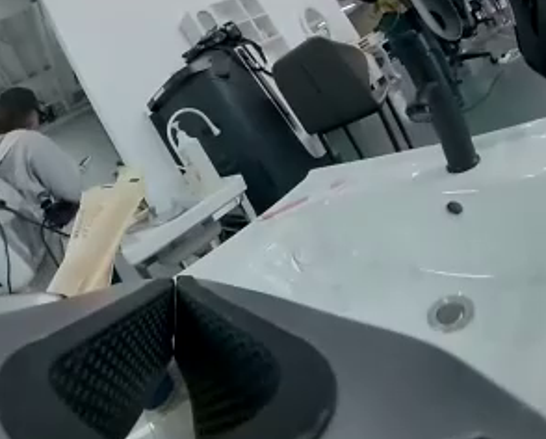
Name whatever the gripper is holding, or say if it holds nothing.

nothing visible

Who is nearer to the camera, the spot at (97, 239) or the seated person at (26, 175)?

spot at (97, 239)

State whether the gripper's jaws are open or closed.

The gripper is closed.

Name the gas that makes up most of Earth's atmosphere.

nitrogen

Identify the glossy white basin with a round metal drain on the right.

a sink

